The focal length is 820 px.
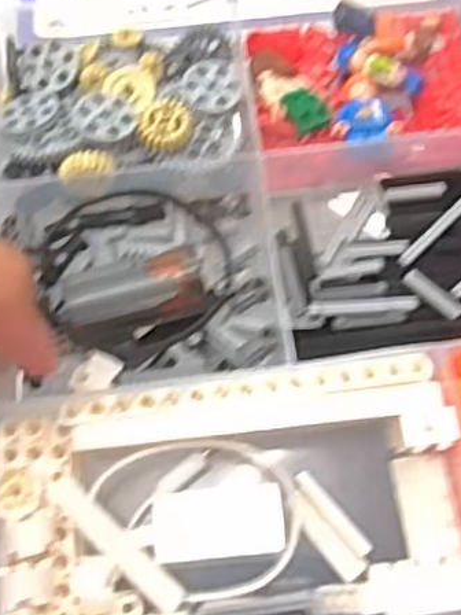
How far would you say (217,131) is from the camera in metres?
0.310

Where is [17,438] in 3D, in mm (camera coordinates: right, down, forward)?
(-69, 41, 276)

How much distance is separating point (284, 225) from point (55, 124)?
96 millimetres

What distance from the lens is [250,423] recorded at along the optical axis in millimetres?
271

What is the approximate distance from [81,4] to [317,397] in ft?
0.881

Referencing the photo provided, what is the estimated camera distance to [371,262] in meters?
0.307

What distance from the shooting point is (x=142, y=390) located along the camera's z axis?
0.892ft

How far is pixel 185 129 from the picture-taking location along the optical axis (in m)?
0.303

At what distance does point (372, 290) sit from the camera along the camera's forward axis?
30.3 centimetres

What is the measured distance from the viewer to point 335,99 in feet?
1.062

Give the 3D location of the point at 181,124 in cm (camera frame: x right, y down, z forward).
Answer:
(-1.8, -6.9, 30.3)

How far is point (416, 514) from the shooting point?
11.29 inches

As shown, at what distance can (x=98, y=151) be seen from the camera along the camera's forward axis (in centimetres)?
30.3

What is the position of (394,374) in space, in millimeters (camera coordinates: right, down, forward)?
(53, 20, 274)

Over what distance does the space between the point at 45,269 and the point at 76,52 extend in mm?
86
